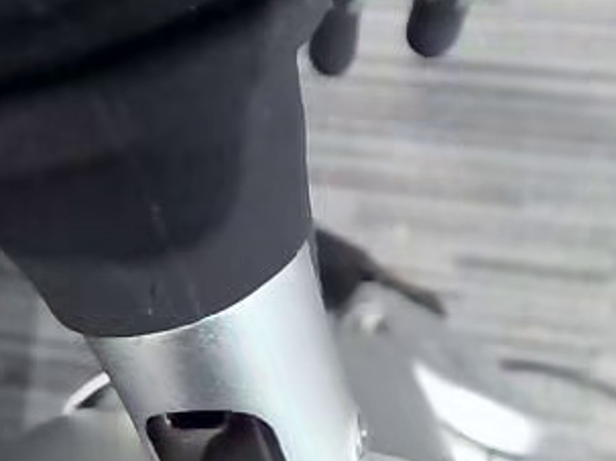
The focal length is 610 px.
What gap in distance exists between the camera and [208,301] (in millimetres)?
74

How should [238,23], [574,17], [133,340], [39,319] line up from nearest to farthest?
[238,23]
[133,340]
[574,17]
[39,319]

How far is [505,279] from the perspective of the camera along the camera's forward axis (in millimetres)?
565

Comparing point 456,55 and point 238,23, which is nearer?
point 238,23

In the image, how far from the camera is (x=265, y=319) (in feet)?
0.26

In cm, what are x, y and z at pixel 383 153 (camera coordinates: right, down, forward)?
(7.1, -7.3, 56.8)

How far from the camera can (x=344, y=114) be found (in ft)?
1.86

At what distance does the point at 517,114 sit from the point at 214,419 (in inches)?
20.62

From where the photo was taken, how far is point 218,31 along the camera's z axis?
0.06 metres

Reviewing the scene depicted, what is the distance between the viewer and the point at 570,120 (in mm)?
546

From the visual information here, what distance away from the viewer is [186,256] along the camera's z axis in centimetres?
6.9

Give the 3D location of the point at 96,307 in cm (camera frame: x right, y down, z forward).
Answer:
(-2.5, 0.9, 7.4)

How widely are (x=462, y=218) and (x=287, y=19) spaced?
525 millimetres

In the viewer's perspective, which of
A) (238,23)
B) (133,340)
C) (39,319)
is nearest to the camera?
(238,23)

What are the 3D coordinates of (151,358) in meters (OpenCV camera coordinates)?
(-0.020, 0.016, 0.079)

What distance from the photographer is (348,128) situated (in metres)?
0.57

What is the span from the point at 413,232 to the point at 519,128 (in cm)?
13.5

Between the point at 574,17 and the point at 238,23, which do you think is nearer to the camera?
the point at 238,23

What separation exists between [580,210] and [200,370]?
54.0cm

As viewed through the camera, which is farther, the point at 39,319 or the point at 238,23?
the point at 39,319

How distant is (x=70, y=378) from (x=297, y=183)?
2.071 feet

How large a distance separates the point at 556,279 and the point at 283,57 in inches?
21.66

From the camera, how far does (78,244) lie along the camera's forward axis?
67mm
